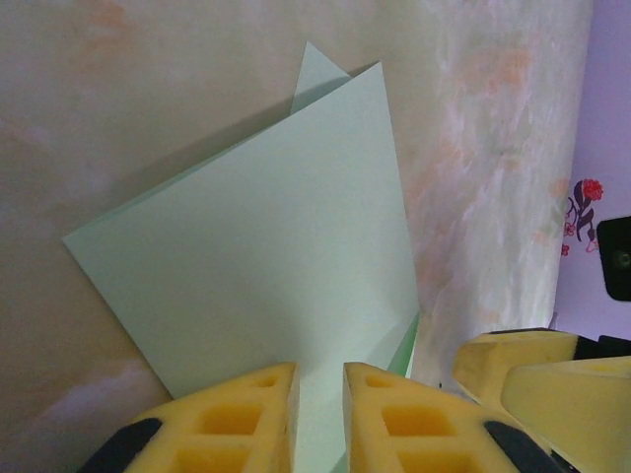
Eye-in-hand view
Please report how much more distance separates the camera from the paper at (277, 256) than from the spot at pixel (119, 302). I need it in cm. Just the number.
2.8
The spot at pixel (616, 430) — depth (cm)? Just the number.
11.5
Which lies at the greater depth: the spot at pixel (559, 451) or the spot at pixel (443, 64)?
spot at pixel (443, 64)
dist the spot at pixel (75, 178) to the paper at (277, 256) (cm)? Just the number.
4.7
Check which of the spot at pixel (75, 178) and the spot at pixel (623, 160) is farther from the camera.
spot at pixel (623, 160)
